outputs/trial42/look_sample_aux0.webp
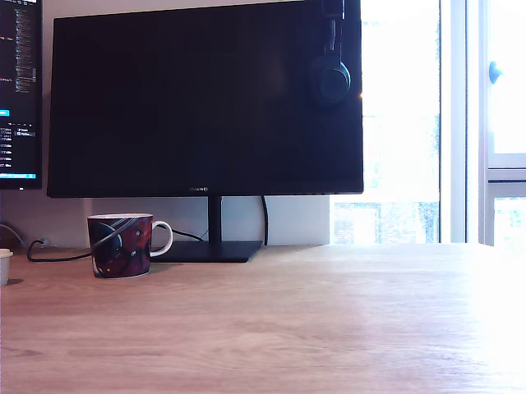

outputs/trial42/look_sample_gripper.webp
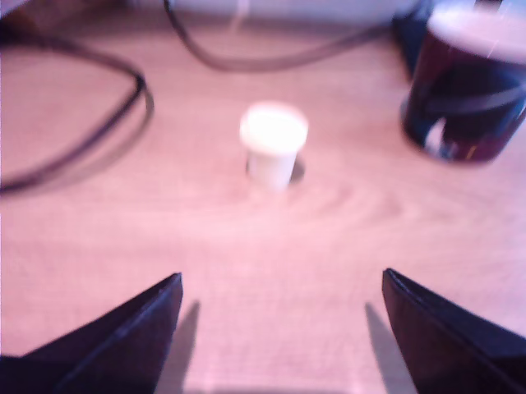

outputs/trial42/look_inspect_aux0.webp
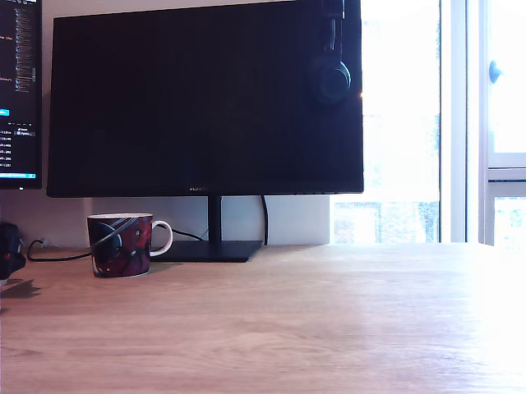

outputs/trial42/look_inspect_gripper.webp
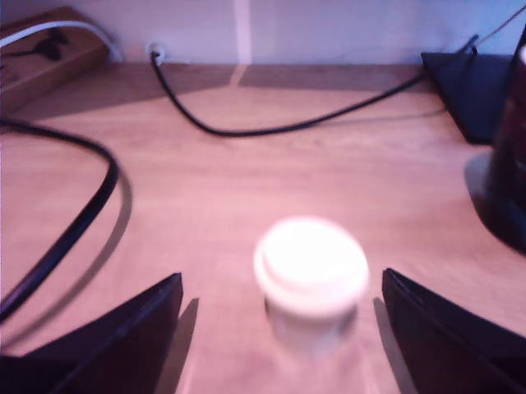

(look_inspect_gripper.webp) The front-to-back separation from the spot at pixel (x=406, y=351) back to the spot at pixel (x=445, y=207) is 8.9 cm.
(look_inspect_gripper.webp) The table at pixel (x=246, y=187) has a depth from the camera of 21.8 cm.
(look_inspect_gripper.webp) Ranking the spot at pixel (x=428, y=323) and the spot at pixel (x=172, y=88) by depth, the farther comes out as the spot at pixel (x=172, y=88).
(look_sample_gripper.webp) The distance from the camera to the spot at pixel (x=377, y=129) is 28.0 cm.
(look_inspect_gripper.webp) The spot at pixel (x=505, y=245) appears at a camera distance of 17.9 cm.
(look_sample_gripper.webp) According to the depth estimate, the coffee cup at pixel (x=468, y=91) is 21.9 cm from the camera.
